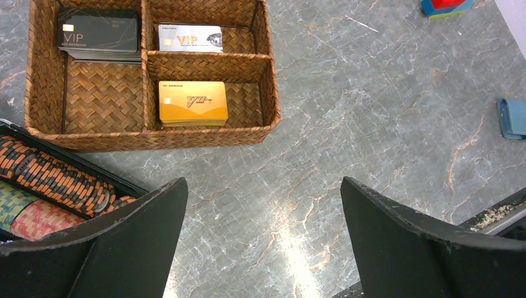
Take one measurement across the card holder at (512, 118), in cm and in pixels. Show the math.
True size ~ 7.8 cm
Edges: (511, 99), (511, 138)
Size in the image = 138 - 99 = 39 px
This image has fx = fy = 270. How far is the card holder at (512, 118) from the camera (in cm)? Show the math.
Depth = focal length * true size / size in the image = 270 * 7.8 / 39 = 54.0 cm
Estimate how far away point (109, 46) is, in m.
0.33
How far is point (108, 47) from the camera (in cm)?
32.5
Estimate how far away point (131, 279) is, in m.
0.09
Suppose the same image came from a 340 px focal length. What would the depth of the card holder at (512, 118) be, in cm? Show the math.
Depth = focal length * true size / size in the image = 340 * 7.8 / 39 = 68.0 cm
